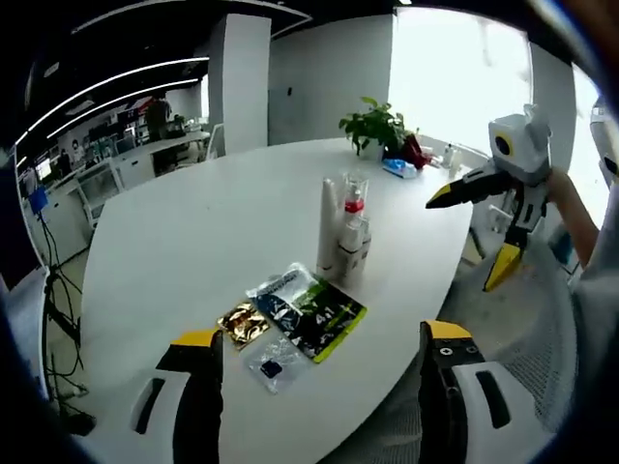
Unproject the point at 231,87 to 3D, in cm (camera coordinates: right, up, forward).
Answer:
(-108.4, 190.3, 203.7)

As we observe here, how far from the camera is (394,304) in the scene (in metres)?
0.306

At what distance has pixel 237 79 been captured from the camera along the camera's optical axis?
202.3 centimetres

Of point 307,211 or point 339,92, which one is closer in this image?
point 307,211

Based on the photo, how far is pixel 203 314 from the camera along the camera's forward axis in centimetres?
27.0

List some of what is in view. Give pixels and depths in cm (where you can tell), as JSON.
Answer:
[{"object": "clear sachet", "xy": [274, 362]}, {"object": "black-and-green pouch", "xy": [316, 311], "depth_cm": 29.3}, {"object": "potted plant", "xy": [375, 124], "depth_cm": 88.3}, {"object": "gold sachet", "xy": [243, 324], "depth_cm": 26.7}]

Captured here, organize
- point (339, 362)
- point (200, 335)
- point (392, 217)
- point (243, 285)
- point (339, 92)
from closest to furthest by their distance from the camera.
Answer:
point (200, 335)
point (339, 362)
point (243, 285)
point (392, 217)
point (339, 92)

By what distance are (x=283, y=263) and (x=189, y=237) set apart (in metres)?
0.251

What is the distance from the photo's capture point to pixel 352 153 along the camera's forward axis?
114.3 centimetres

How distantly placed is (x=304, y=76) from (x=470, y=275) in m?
3.320

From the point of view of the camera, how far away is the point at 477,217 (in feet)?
4.540

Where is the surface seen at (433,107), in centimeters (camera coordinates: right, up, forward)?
(130.6, 136.2, 165.3)

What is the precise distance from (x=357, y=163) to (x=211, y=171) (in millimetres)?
693

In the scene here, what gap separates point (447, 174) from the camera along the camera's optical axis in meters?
1.018

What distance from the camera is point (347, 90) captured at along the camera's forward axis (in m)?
2.233

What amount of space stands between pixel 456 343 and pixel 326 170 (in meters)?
0.824

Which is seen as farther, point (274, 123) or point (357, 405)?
point (274, 123)

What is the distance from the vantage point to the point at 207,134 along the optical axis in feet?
6.927
